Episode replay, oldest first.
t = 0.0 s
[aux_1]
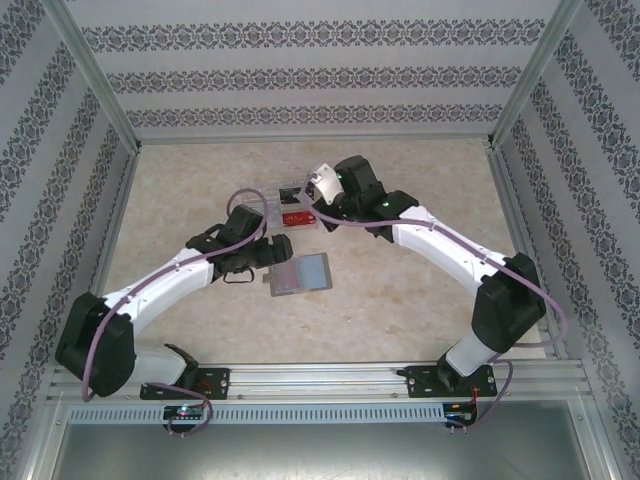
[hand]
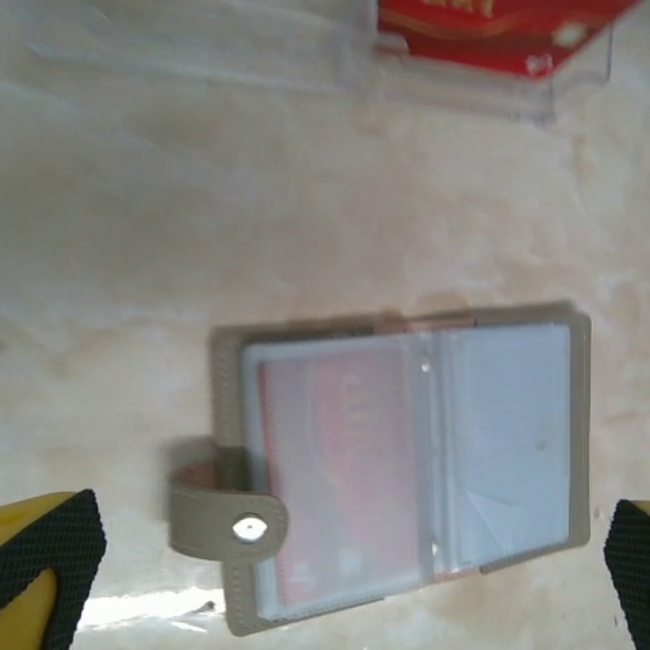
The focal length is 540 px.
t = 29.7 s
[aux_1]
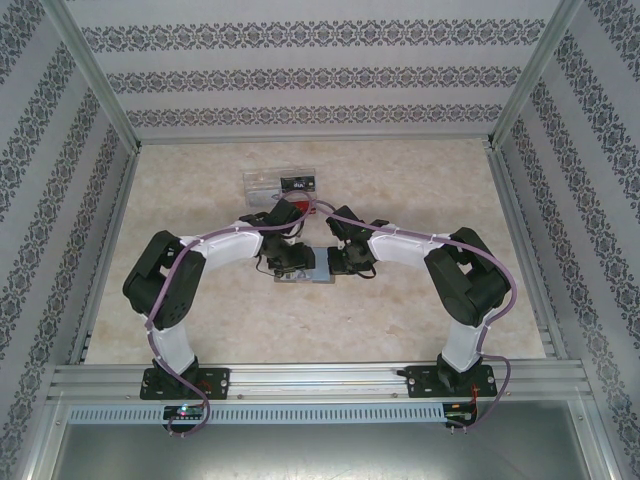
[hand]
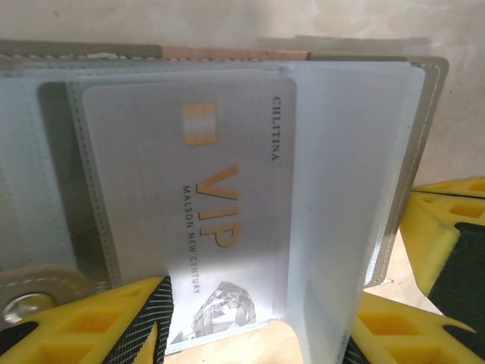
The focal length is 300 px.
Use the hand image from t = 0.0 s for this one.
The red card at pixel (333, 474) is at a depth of 0.187 meters.
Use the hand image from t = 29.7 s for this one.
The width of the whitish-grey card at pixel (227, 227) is 0.057 meters.
